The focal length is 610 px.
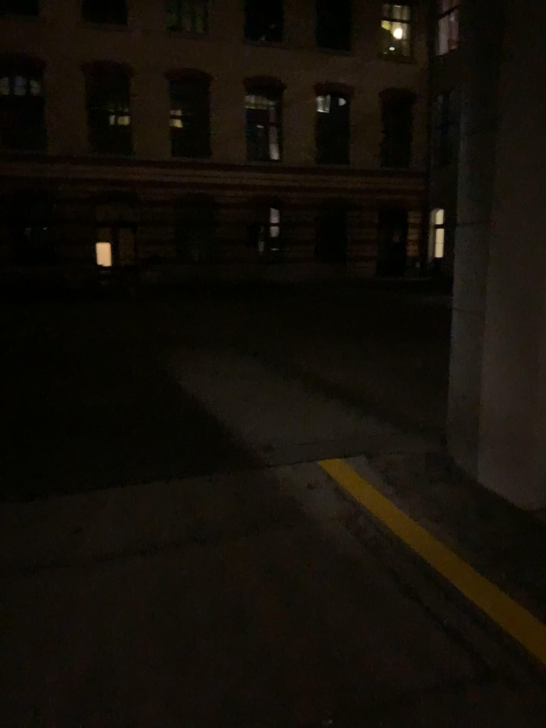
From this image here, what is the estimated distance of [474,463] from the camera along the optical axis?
3.56 m

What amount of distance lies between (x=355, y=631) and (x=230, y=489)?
135 cm

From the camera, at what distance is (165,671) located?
203cm

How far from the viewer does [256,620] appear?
2.29 meters

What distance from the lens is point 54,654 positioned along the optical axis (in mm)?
2105

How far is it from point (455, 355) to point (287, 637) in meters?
2.10

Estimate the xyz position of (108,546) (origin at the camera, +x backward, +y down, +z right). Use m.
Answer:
(-2.81, 0.88, -0.76)

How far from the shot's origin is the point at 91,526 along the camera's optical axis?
118 inches

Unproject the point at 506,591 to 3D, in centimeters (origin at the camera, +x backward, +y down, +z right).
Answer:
(-244, 94, 94)

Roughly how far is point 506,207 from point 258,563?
2.11 meters

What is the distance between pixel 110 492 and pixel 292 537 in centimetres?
112

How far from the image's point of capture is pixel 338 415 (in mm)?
4867

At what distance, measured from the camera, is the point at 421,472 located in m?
3.63

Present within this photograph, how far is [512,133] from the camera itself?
3.00m

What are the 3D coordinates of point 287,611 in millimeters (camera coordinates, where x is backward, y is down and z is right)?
(-2346, 984, 59)

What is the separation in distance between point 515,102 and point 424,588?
2318 millimetres

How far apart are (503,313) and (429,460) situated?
1.11 metres

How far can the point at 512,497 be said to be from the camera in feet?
10.4
